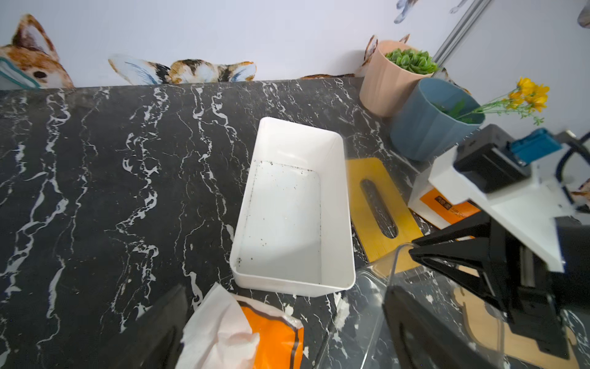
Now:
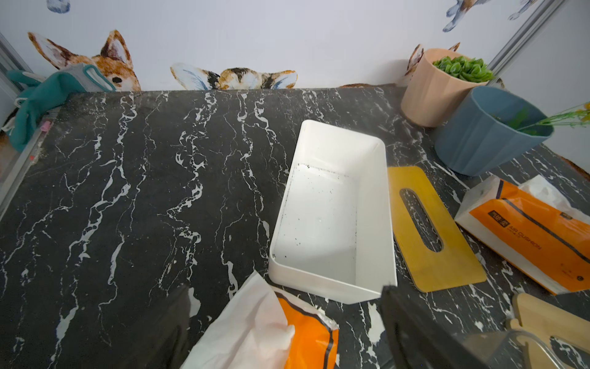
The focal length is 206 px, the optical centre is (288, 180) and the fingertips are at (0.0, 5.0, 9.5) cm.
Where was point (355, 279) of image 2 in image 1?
[320, 272]
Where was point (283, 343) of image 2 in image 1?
[247, 353]
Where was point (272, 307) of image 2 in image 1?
[235, 318]
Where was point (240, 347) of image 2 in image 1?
[204, 363]
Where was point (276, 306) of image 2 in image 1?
[240, 316]
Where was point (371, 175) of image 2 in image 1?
[331, 169]
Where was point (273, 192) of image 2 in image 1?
[236, 193]
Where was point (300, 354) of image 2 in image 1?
[265, 359]
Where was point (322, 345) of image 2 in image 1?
[288, 345]
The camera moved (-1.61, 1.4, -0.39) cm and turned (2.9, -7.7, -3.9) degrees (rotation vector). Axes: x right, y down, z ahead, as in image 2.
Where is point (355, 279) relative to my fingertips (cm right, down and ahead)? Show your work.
In image 1: (320, 272)
Lens distortion: small, but non-square pixels can throw off triangulation
Depth ≈ 28.6 cm
Right of the camera ≈ 9.2 cm
Down from the camera ≈ 12.9 cm
From the fingertips = (right, down, depth) - fingertips = (9.2, 12.9, 28.6) - (0.0, 5.0, 9.5) = (9.2, 7.9, 19.1) cm
Would closing now pinch that exact spot? no
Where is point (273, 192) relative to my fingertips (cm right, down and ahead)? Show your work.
In image 1: (236, 193)
Lens distortion: small
Without the rotation = (236, 193) rotated by (-2.9, 7.7, 3.9) degrees = (263, 200)
Disparity in x = 263 - 273 = -10 px
Pixels from centre = 263 - 288 = -25 px
Depth = (focal length * move right - pixels from centre * move ahead) / disparity = (206 * (-1.61) - (-25) * (-0.39)) / (-10) = (-331.66 - 9.75) / (-10) = -341.41 / (-10) = 34.1 cm
Right of the camera = (x - centre x) * depth / focal length = (273 - 288) * 34.1 / 206 = -2.5 cm
Down from the camera = (y - centre y) * depth / focal length = (192 - 180) * 34.1 / 206 = 2.0 cm
From the fingertips = (right, down, depth) - fingertips = (-2.5, 2.0, 34.1) - (0.0, 5.0, 9.5) = (-2.5, -3.0, 24.6) cm
Would closing now pinch that exact spot? no
